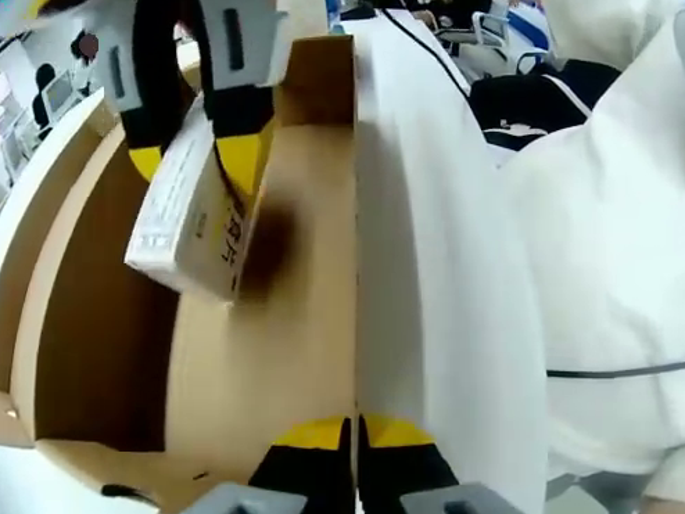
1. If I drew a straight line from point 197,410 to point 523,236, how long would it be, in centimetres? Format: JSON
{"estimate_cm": 26.9}
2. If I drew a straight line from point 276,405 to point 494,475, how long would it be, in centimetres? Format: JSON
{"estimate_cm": 13.7}
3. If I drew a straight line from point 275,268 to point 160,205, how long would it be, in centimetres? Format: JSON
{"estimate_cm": 9.7}
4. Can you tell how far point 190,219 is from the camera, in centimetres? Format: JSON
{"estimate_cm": 10.2}
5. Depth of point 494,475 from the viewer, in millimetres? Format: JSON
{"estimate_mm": 118}
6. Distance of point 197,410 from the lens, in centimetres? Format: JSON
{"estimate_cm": 14.6}
